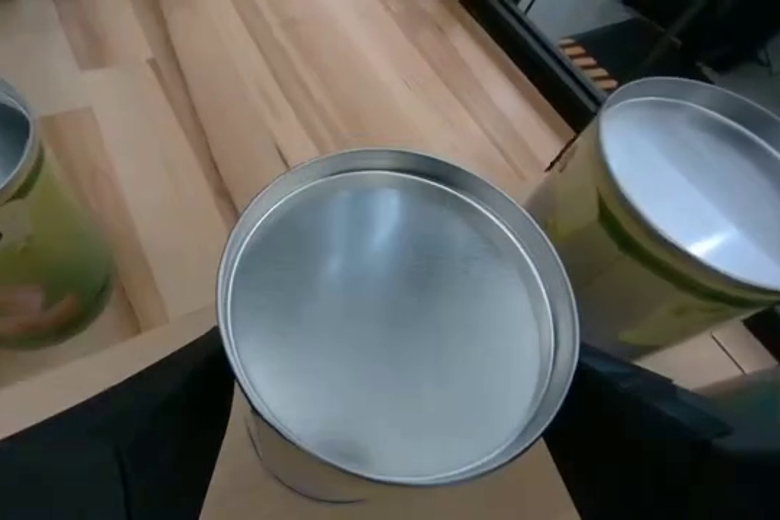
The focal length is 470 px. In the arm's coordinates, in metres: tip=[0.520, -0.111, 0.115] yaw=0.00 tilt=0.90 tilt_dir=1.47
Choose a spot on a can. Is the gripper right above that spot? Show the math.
Can: at (395, 335)
Where the gripper would land: (383, 340)
Offset right in the image ≈ -0.003 m
Offset up in the image ≈ -0.007 m
Image right, in the arm's axes = (cos(yaw), sin(yaw)) = (cos(0.00), sin(0.00)) = (1.000, 0.000)
Image up, in the arm's axes = (-sin(yaw), cos(yaw)) = (0.000, 1.000)
Move = offset right * image right + offset up * image up = -0.003 * (1.000, 0.000) + (-0.007) * (0.000, 1.000) = (-0.003, -0.007) m
Target = tip + move = (0.520, -0.111) + (-0.003, -0.007) = (0.517, -0.118) m
Distance to move = sqrt((-0.003)^2 + (-0.007)^2) = 0.008 m
Lined up (within 0.02 m)? 0.008 < 0.02, so yes
